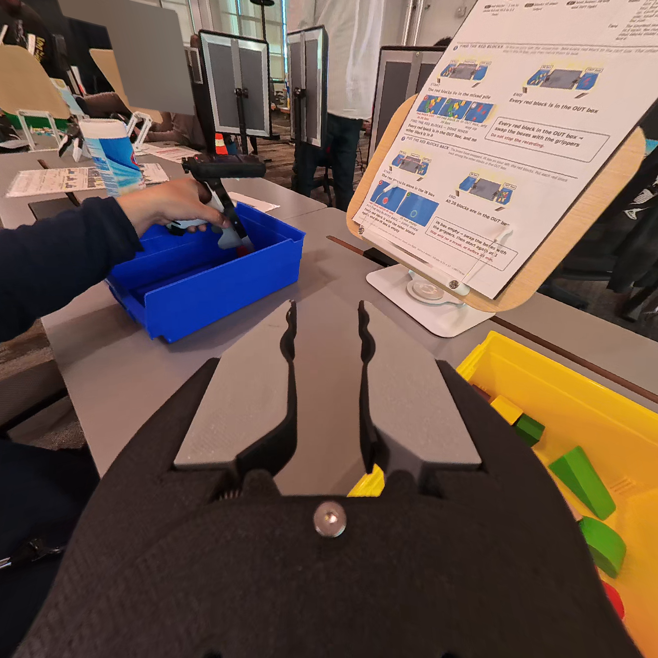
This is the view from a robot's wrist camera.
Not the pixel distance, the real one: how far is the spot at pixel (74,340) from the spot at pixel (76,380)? approximately 87 millimeters
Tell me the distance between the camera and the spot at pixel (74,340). approximately 415 millimeters
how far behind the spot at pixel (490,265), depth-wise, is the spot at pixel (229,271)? approximately 64 millimeters
